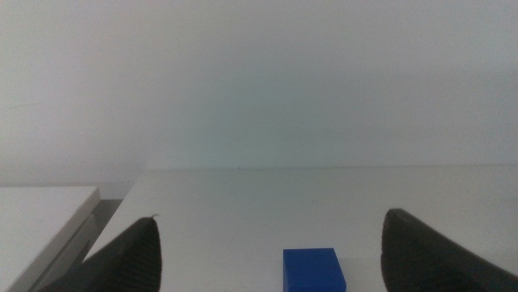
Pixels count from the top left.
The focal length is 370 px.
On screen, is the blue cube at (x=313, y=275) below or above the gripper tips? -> below
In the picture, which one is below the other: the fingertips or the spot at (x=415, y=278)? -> the spot at (x=415, y=278)
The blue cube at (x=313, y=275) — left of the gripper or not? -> nope
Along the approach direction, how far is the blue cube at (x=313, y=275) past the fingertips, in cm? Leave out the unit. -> 16.7
